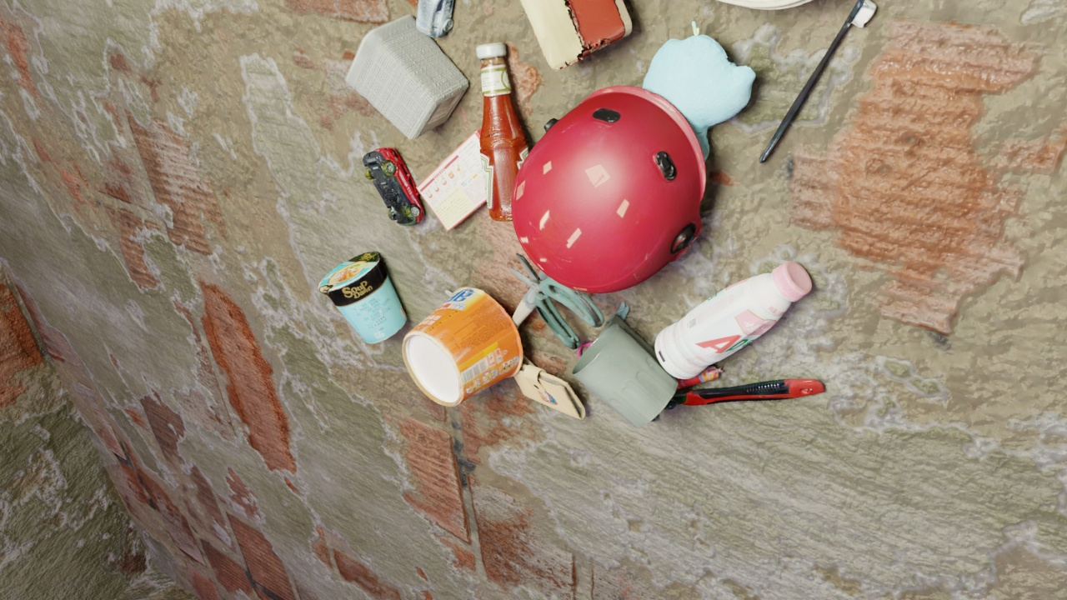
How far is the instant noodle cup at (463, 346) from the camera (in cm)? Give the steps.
Edge pixels: (418, 387), (506, 311)
True size ≈ 16.5 cm
Size in pixels = √((506 − 418)² + (387 − 311)²) = 116 px
Focal length ≈ 760 px
Depth = focal length × true size / size in pixels = 760 × 16.5 / 116 = 108.1 cm
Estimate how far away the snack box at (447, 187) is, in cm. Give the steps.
Edge pixels: (417, 189), (479, 133)
True size ≈ 11.2 cm
Size in pixels = √((479 − 417)² + (189 − 133)²) = 84 px
Depth = focal length × true size / size in pixels = 760 × 11.2 / 84 = 101.3 cm
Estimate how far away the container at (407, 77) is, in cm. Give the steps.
Edge pixels: (363, 37), (449, 116)
True size ≈ 14.4 cm
Size in pixels = √((449 − 363)² + (116 − 37)²) = 117 px
Depth = focal length × true size / size in pixels = 760 × 14.4 / 117 = 93.5 cm
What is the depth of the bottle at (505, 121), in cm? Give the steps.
Edge pixels: (499, 42), (507, 221)
True size ≈ 21.4 cm
Size in pixels = √((507 − 499)² + (221 − 42)²) = 179 px
Depth = focal length × true size / size in pixels = 760 × 21.4 / 179 = 90.9 cm
